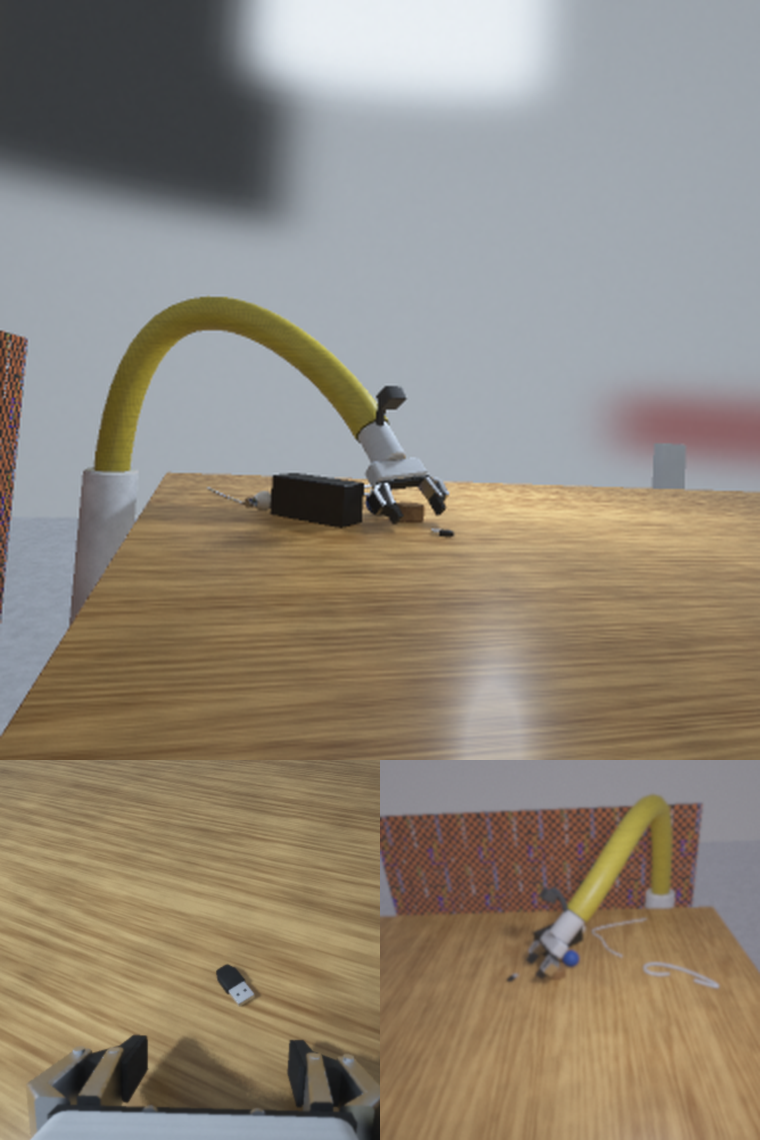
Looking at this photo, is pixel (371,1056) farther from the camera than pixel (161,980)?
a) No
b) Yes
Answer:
a) No
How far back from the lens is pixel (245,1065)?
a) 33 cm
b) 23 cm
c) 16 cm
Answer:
c) 16 cm
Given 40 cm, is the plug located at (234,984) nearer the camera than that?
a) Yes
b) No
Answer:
a) Yes
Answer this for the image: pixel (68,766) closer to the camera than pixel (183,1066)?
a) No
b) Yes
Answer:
a) No
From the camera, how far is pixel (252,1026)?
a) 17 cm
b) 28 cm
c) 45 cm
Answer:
a) 17 cm
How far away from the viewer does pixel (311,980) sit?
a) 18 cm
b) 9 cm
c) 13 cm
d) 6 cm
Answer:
a) 18 cm
